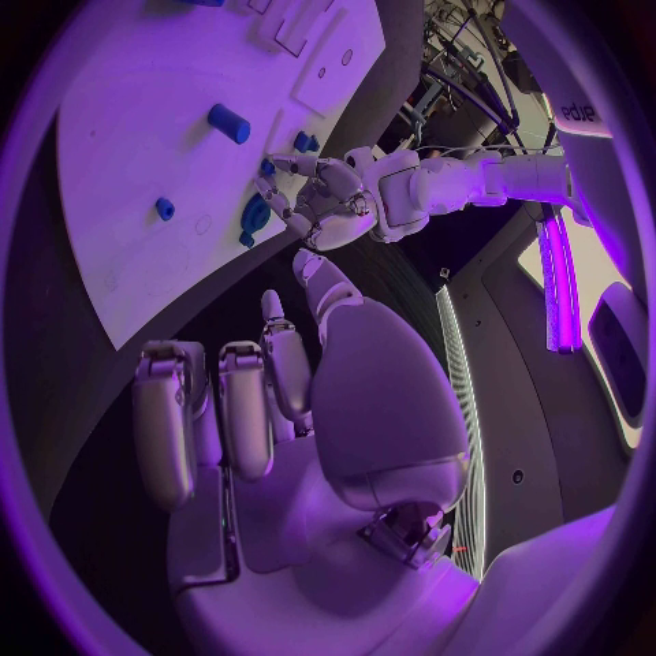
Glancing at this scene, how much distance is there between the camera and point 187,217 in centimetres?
15.3

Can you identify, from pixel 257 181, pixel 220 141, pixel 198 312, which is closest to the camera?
pixel 220 141

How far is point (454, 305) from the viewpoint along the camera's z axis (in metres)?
2.326

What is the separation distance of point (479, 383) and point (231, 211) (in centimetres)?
231.3

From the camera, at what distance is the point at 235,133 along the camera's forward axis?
9.3 centimetres

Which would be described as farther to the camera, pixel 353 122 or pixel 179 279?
pixel 353 122

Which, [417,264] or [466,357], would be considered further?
[417,264]

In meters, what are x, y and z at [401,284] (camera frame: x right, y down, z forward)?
(0.859, -0.371, 1.892)

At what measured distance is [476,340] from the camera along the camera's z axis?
5.812 feet

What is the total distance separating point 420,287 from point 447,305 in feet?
2.053

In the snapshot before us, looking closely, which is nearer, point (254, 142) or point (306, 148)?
point (254, 142)

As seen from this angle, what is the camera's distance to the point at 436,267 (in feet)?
8.432

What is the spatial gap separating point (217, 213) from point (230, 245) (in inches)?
2.91

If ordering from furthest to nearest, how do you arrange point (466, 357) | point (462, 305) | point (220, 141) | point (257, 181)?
point (462, 305) → point (466, 357) → point (257, 181) → point (220, 141)

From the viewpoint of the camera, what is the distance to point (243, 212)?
239mm

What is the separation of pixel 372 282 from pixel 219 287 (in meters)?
1.383

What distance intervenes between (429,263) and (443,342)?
3.454 feet

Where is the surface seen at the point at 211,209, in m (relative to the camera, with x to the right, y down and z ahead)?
(-0.133, -0.112, 0.177)

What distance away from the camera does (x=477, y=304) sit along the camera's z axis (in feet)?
6.426

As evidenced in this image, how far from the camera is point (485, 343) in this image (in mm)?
1636

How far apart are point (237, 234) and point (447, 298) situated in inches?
120.51

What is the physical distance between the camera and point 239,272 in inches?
14.61

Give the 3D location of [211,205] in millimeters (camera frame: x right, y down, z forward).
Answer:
(-131, -114, 173)
